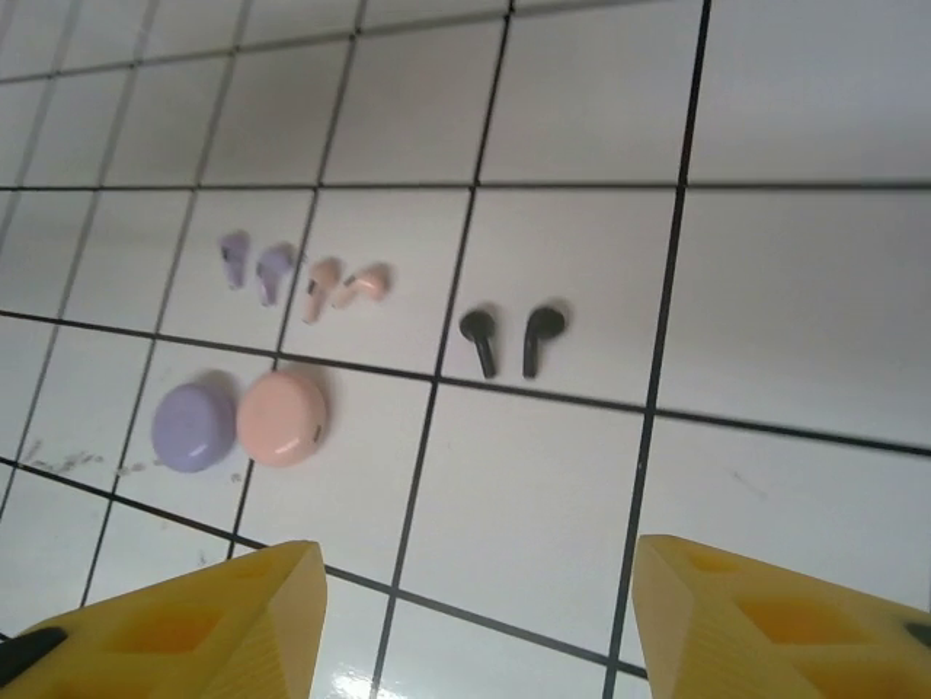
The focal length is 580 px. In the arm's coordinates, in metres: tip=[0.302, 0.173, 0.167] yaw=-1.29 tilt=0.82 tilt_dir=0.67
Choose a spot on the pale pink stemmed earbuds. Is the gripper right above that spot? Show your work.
Pale pink stemmed earbuds: at (348, 286)
Where the gripper would land: (621, 536)
Error right in the image ~ -0.124 m
Error up in the image ~ 0.124 m
Image right, in the arm's axes = (cos(yaw), sin(yaw)) = (cos(-1.29), sin(-1.29)) = (0.277, -0.961)
Image up, in the arm's axes = (-sin(yaw), cos(yaw)) = (0.961, 0.277)
Move = error right * image right + error up * image up = -0.124 * (0.277, -0.961) + 0.124 * (0.961, 0.277) = (0.085, 0.154) m
New position = tip + move = (0.302, 0.173) + (0.085, 0.154) = (0.387, 0.327) m
Length of the move = sqrt(0.085**2 + 0.154**2) = 0.176 m
Lined up (within 0.02 m)? 0.176 >= 0.02, so no
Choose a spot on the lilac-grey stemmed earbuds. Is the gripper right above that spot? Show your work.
Lilac-grey stemmed earbuds: at (277, 264)
Where the gripper would land: (621, 536)
Error right in the image ~ -0.176 m
Error up in the image ~ 0.148 m
Image right, in the arm's axes = (cos(yaw), sin(yaw)) = (cos(-1.29), sin(-1.29)) = (0.277, -0.961)
Image up, in the arm's axes = (-sin(yaw), cos(yaw)) = (0.961, 0.277)
Move = error right * image right + error up * image up = -0.176 * (0.277, -0.961) + 0.148 * (0.961, 0.277) = (0.093, 0.210) m
New position = tip + move = (0.302, 0.173) + (0.093, 0.210) = (0.395, 0.383) m
Length of the move = sqrt(0.093**2 + 0.210**2) = 0.230 m
Lined up (within 0.02 m)? 0.230 >= 0.02, so no
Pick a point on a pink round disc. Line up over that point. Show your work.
Pink round disc: at (284, 415)
Where the gripper would land: (621, 536)
Error right in the image ~ -0.156 m
Error up in the image ~ 0.058 m
Image right, in the arm's axes = (cos(yaw), sin(yaw)) = (cos(-1.29), sin(-1.29)) = (0.277, -0.961)
Image up, in the arm's axes = (-sin(yaw), cos(yaw)) = (0.961, 0.277)
Move = error right * image right + error up * image up = -0.156 * (0.277, -0.961) + 0.058 * (0.961, 0.277) = (0.013, 0.166) m
New position = tip + move = (0.302, 0.173) + (0.013, 0.166) = (0.315, 0.339) m
Length of the move = sqrt(0.013**2 + 0.166**2) = 0.167 m
Lined up before the move (within 0.02 m)? 0.167 >= 0.02, so no
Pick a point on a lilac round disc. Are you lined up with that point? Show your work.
Lilac round disc: at (191, 425)
Where the gripper would land: (621, 536)
Error right in the image ~ -0.219 m
Error up in the image ~ 0.058 m
Image right, in the arm's axes = (cos(yaw), sin(yaw)) = (cos(-1.29), sin(-1.29)) = (0.277, -0.961)
Image up, in the arm's axes = (-sin(yaw), cos(yaw)) = (0.961, 0.277)
Move = error right * image right + error up * image up = -0.219 * (0.277, -0.961) + 0.058 * (0.961, 0.277) = (-0.005, 0.227) m
New position = tip + move = (0.302, 0.173) + (-0.005, 0.227) = (0.297, 0.400) m
Length of the move = sqrt((-0.005)**2 + 0.227**2) = 0.227 m
Lined up (within 0.02 m)? 0.227 >= 0.02, so no
